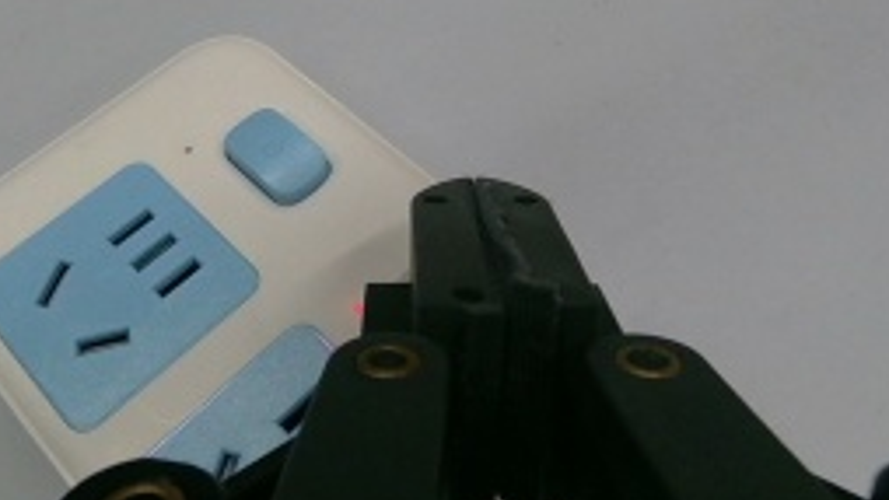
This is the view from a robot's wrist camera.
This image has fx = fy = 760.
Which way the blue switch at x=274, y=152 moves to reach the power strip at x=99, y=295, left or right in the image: left.
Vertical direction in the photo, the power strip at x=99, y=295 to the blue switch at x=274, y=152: up.
